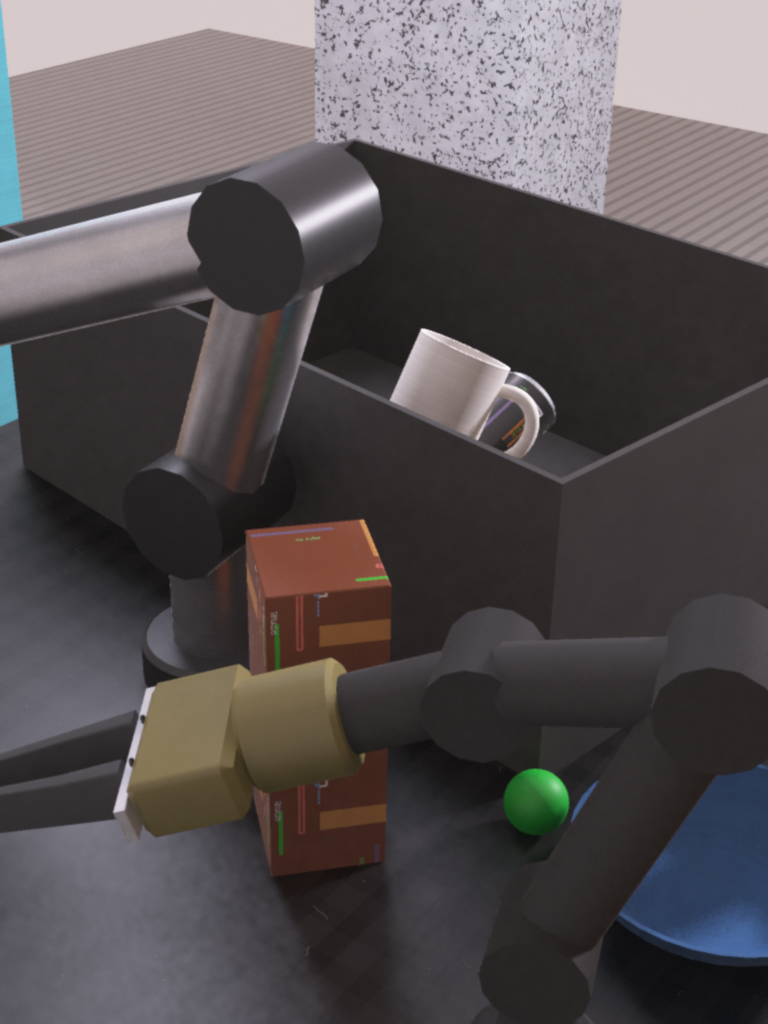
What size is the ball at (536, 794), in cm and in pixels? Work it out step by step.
True size ≈ 3.9 cm
Opposite edges: (536, 769), (536, 834)
Size in the image = 834 - 769 = 65 px
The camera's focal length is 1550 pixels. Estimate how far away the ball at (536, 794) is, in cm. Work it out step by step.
Distance from the camera = focal length · true size / size in the image = 1550 · 3.9 / 65 = 93.0 cm
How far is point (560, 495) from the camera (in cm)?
89.4
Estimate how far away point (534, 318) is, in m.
1.407
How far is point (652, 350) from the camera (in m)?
1.320
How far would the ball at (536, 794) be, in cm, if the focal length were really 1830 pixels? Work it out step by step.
Distance from the camera = focal length · true size / size in the image = 1830 · 3.9 / 65 = 109.8 cm
